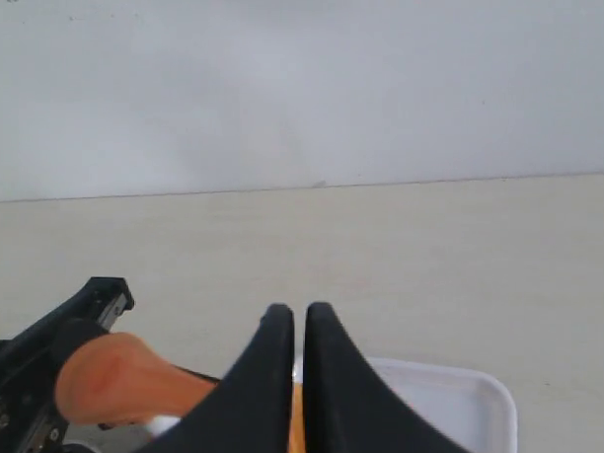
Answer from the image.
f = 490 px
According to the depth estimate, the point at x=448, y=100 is 50.5 centimetres from the camera.
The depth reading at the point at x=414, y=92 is 51.0 centimetres.
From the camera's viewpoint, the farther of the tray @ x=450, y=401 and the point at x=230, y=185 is the point at x=230, y=185.
